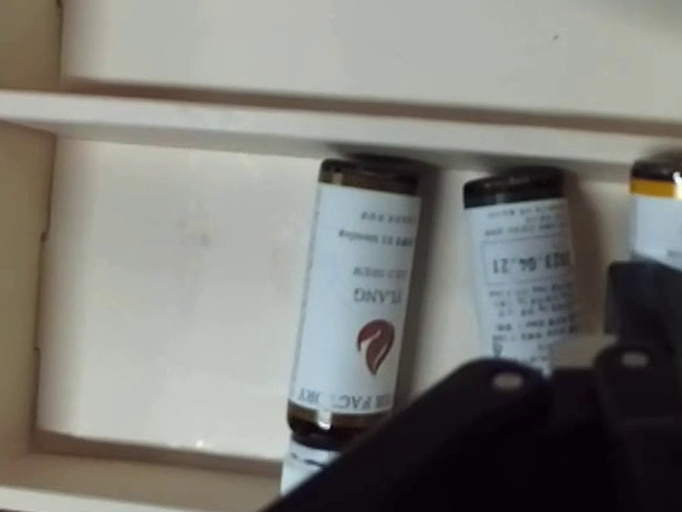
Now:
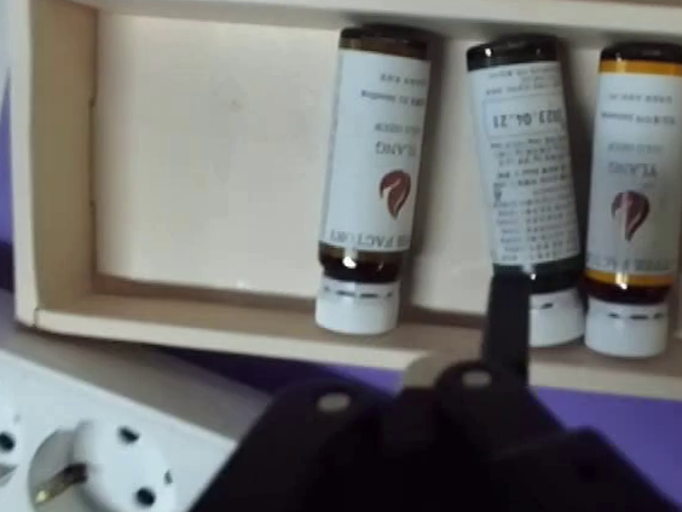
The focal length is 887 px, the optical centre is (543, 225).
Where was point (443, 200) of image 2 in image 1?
[433, 353]
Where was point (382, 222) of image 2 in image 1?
[360, 379]
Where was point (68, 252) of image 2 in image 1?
[1, 408]
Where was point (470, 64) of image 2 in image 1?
[468, 200]
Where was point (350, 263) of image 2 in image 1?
[322, 425]
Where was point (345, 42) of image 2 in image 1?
[325, 176]
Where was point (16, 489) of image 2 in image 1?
out of view
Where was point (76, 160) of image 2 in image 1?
[19, 301]
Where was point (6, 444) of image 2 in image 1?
out of view
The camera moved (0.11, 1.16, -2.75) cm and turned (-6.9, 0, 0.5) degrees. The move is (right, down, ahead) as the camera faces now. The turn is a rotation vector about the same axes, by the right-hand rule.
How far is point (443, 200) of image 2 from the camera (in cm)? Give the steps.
Match in image 1: (433, 353)
Lens distortion: small
Corrected for the turn = (433, 353) rotated by (6.9, 0, -0.5) degrees = (435, 246)
Disparity in y = 246 - 200 = 46 px
Pixels from centre = 246 - 225 = 21 px
Depth = (focal length * move down - pixels from centre * move ahead) / disparity = (887 * 1.16 - 21 * (-2.75)) / 46 = (1028.92 - (-57.75)) / 46 = 1086.67 / 46 = 23.6 cm
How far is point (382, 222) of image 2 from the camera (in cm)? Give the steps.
Match in image 1: (360, 379)
Lens distortion: small
Corrected for the turn = (360, 379) rotated by (6.9, 0, -0.5) degrees = (363, 272)
Disparity in y = 272 - 222 = 50 px
Pixels from centre = 272 - 225 = 47 px
Depth = (focal length * move down - pixels from centre * move ahead) / disparity = (887 * 1.16 - 47 * (-2.75)) / 50 = (1028.92 - (-129.25)) / 50 = 1158.17 / 50 = 23.2 cm
